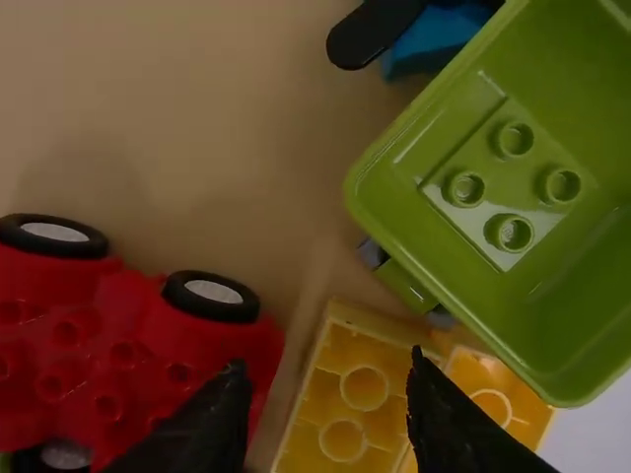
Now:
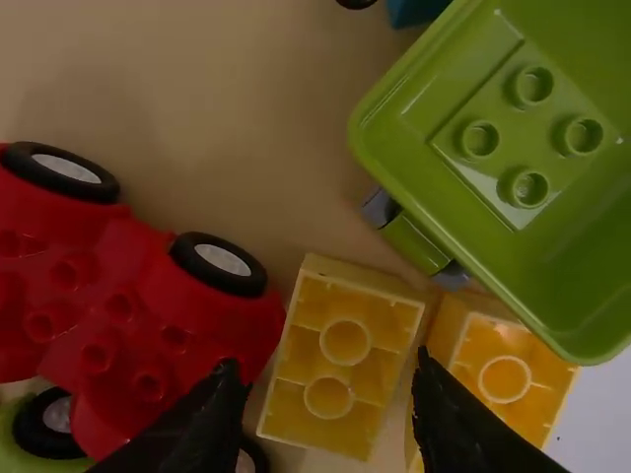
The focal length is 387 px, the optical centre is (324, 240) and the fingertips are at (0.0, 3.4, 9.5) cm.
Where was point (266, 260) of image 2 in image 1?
[260, 290]
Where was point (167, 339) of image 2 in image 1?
[171, 379]
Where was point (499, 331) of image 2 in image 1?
[482, 365]
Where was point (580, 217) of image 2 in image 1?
[561, 260]
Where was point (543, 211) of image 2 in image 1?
[527, 254]
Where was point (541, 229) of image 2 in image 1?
[525, 271]
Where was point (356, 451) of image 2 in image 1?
out of view
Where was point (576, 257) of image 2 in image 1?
[558, 300]
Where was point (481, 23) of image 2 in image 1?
[467, 83]
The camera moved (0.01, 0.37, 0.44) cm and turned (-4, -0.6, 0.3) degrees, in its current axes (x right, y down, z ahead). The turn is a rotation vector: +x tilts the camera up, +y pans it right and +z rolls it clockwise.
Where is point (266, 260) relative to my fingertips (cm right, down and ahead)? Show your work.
Same point in image 1: (260, 290)
Lens distortion: small
With the camera's turn undone = (260, 290) rotated by (4, 0.6, -0.3) degrees = (265, 263)
Disparity in y = 263 − 260 = 3 px, too small to triangulate
Depth ≈ 12.0 cm
Right of the camera = (x − centre x) × depth ÷ focal length = (266 − 324) × 12.0 ÷ 387 = -1.8 cm
Down from the camera = (y − centre y) × depth ÷ focal length = (260 − 240) × 12.0 ÷ 387 = 0.6 cm
Offset = (right, down, depth) − fingertips = (-1.8, 0.6, 12.0) − (0.0, 3.4, 9.5) = (-1.8, -2.8, 2.5) cm
Between the fingers? no
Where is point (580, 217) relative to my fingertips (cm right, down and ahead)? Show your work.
Same point in image 1: (561, 260)
Lens distortion: small
With the camera's turn undone = (561, 260) rotated by (4, 0.6, -0.3) degrees = (566, 232)
Disparity in y = 232 − 217 = 15 px
Pixels from centre = 232 − 240 = -8 px
Depth = (focal length × move down − pixels from centre × move ahead) ÷ disparity = (387 × 0.37 − (-8) × 0.44) ÷ 15 = (143.19 − (-3.52)) ÷ 15 = 146.71 ÷ 15 = 9.8 cm
Right of the camera = (x − centre x) × depth ÷ focal length = (580 − 324) × 9.8 ÷ 387 = 6.5 cm
Down from the camera = (y − centre y) × depth ÷ focal length = (217 − 240) × 9.8 ÷ 387 = -0.6 cm
Offset = (right, down, depth) − fingertips = (6.5, -0.6, 9.8) − (0.0, 3.4, 9.5) = (6.5, -4.0, 0.3) cm
Between the fingers? no
